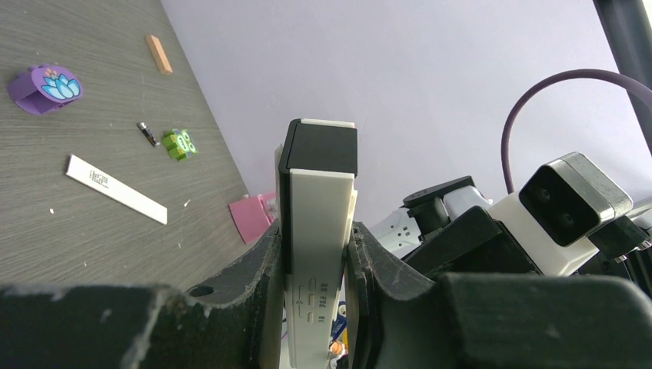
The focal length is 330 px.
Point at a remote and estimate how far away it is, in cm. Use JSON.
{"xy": [319, 200], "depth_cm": 10.1}
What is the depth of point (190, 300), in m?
0.040
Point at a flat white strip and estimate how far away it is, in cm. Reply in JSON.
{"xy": [115, 188], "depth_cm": 41.7}
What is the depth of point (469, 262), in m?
0.207
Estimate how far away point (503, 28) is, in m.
0.780
